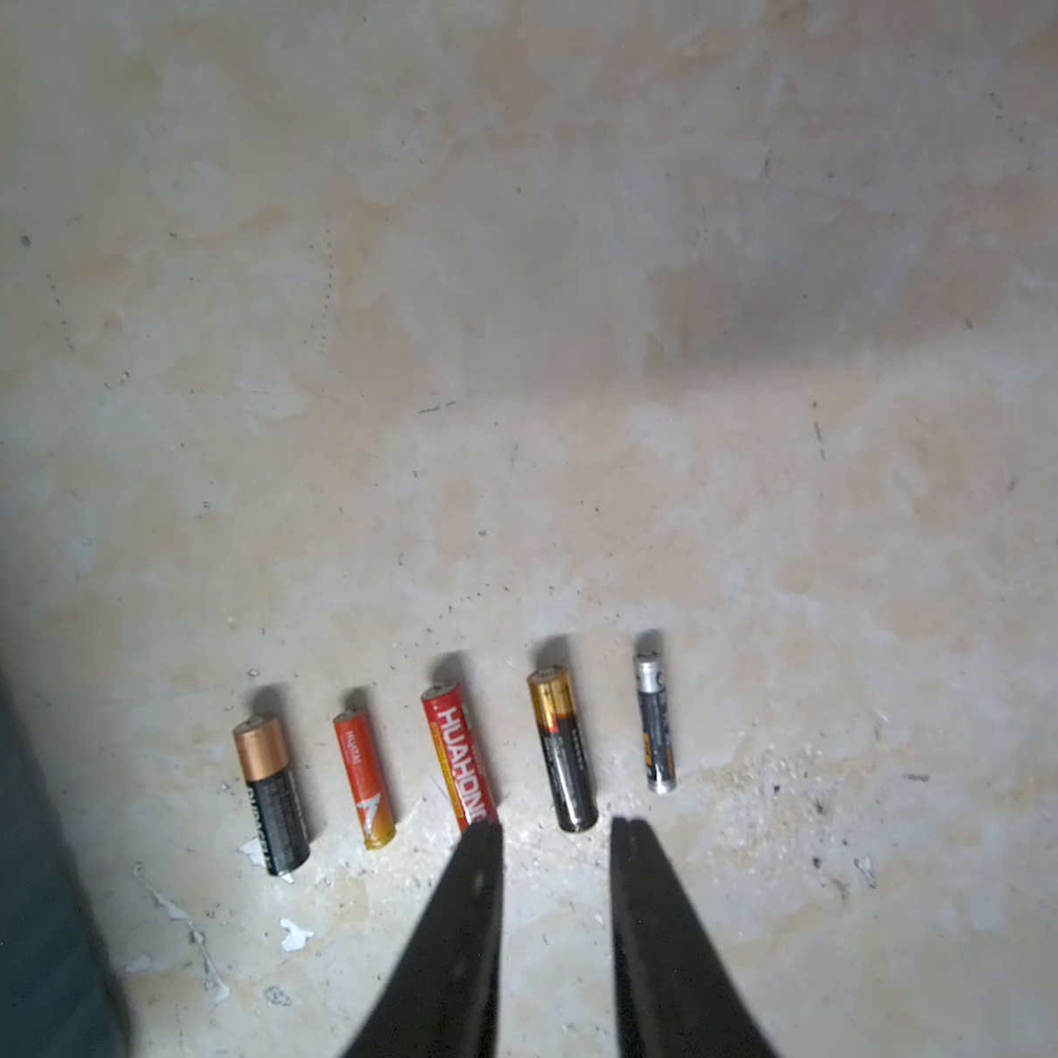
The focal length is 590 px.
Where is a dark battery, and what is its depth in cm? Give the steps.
Pixel: (550, 681)
Endpoints: (546, 667), (580, 830)
Size in the image = √((580 - 546)² + (830 - 667)²) = 167 px
Physical size ≈ 5.0 cm
Depth = focal length × physical size / size in the image = 590 × 5.0 / 167 = 17.7 cm
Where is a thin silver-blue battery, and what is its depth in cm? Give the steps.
Pixel: (650, 670)
Endpoints: (647, 653), (663, 793)
Size in the image = √((663 - 647)² + (793 - 653)²) = 141 px
Physical size ≈ 4.4 cm
Depth = focal length × physical size / size in the image = 590 × 4.4 / 141 = 18.4 cm
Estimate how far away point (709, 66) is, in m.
0.183
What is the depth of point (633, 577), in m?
0.197
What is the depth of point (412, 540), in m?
0.198
